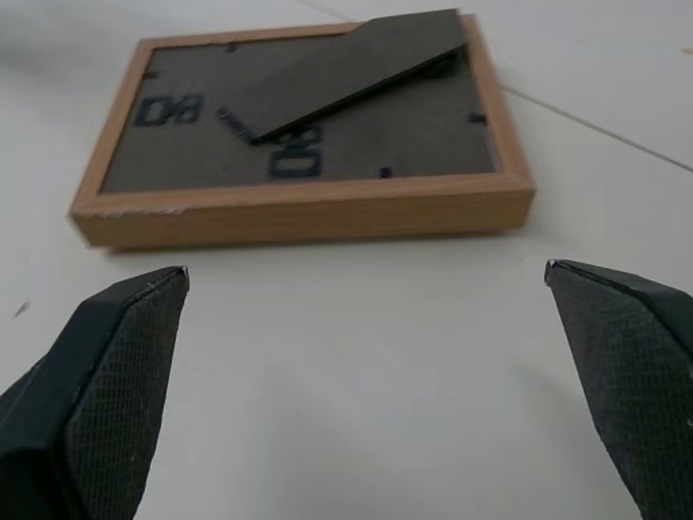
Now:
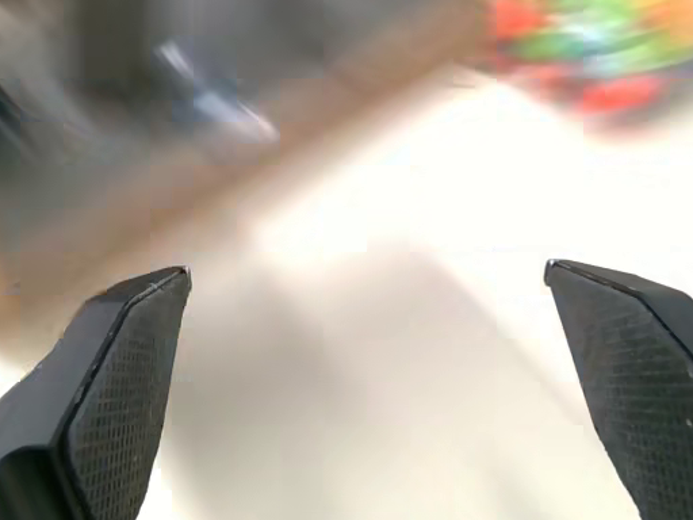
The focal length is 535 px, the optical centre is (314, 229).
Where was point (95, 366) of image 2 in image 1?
on the gripper
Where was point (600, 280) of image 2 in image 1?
on the gripper
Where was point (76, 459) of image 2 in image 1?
on the gripper
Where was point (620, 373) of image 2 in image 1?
on the gripper
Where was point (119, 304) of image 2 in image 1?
on the gripper
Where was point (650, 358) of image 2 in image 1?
on the gripper
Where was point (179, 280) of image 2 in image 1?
on the gripper
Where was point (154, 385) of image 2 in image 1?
on the gripper
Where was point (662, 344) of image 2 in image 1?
on the gripper
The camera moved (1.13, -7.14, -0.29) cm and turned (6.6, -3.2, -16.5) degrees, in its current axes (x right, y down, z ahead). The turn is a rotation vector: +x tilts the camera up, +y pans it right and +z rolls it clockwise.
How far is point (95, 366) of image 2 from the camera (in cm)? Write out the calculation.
Match in image 1: it moves with the camera, so can't triangulate
Depth by eye ~ 6.5 cm
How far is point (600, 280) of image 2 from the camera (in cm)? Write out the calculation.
Match in image 1: it moves with the camera, so can't triangulate
Depth by eye ~ 8.6 cm
